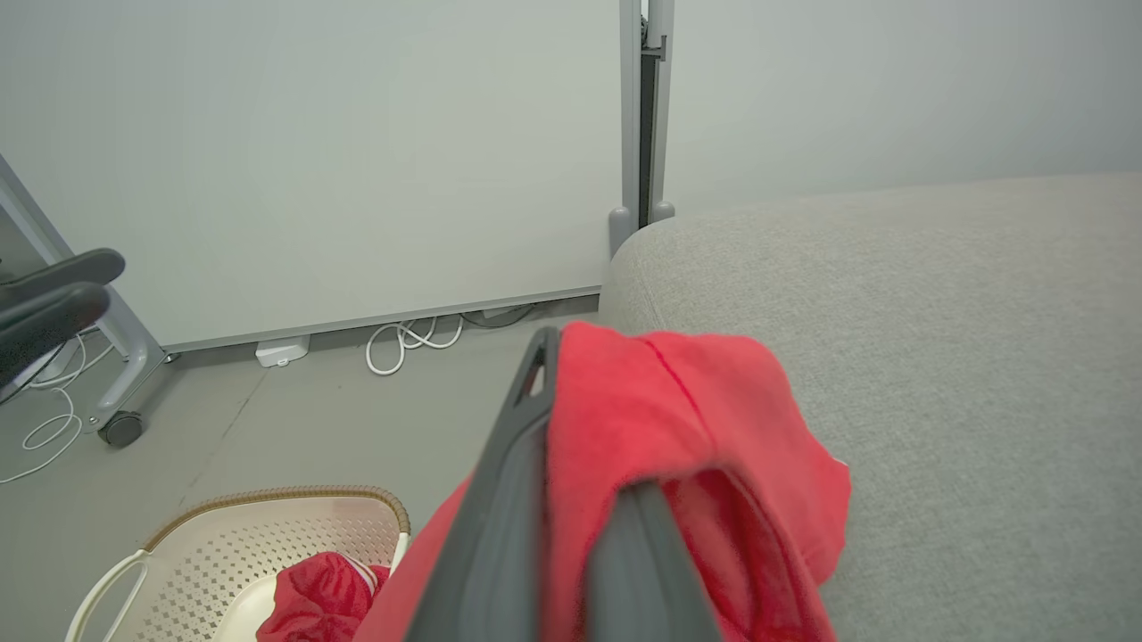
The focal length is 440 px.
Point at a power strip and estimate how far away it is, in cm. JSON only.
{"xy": [280, 350], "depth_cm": 88.9}
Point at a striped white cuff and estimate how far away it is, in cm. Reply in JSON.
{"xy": [362, 571], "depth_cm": 48.9}
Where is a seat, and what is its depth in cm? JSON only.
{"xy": [964, 357], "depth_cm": 26.3}
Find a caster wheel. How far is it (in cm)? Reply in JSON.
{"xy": [120, 429], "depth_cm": 73.9}
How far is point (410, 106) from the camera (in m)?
0.646
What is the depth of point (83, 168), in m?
0.635
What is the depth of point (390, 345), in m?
0.911
